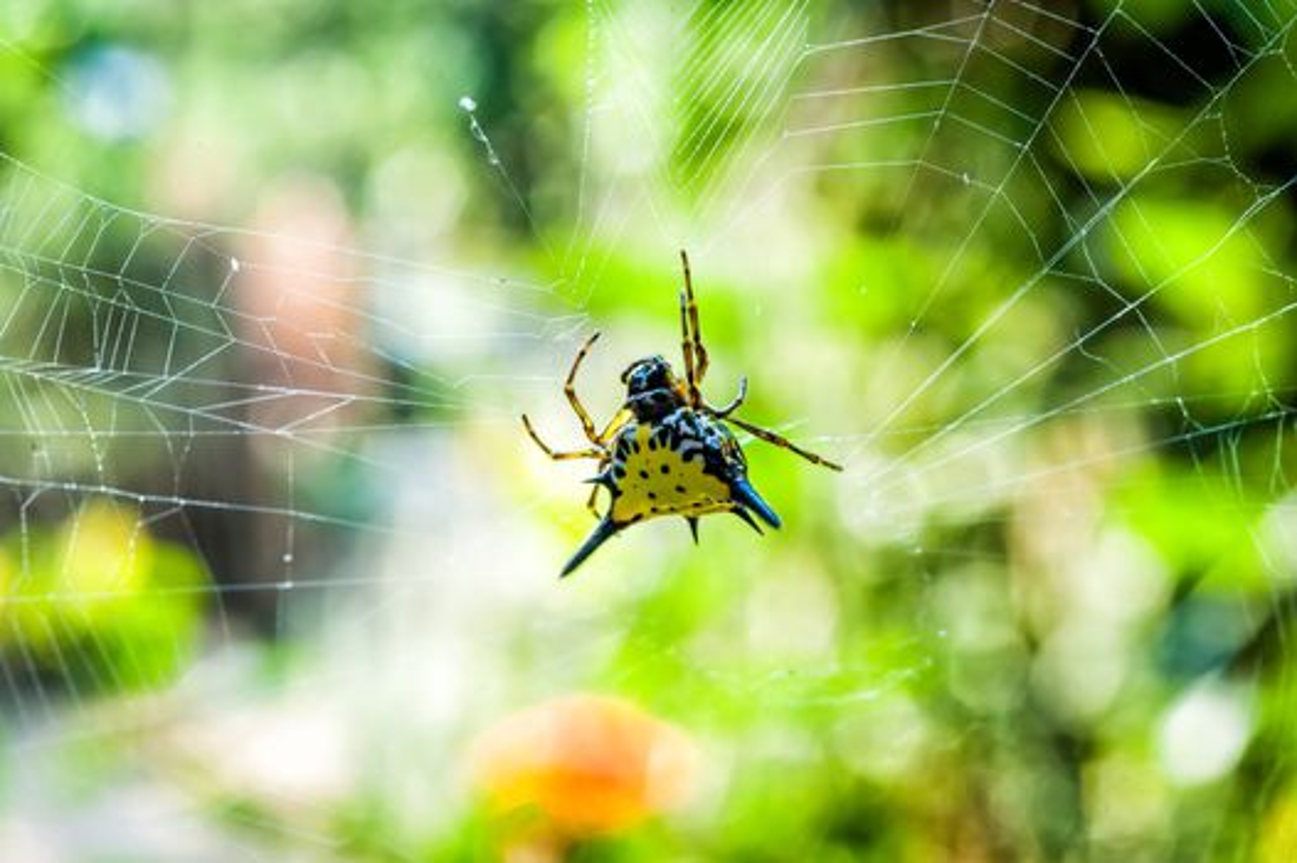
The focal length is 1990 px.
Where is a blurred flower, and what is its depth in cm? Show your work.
Pixel: (583, 765)
Endpoints: (474, 768), (691, 765)
Span in the image = √((691 − 474)² + (768 − 765)²) = 217 px
True span ≈ 6.0 cm
Depth = focal length × true span ÷ span in the image = 1990 × 6.0 ÷ 217 = 55.0 cm
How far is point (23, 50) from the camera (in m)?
0.722
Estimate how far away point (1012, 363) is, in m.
0.657
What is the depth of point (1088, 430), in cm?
66.8
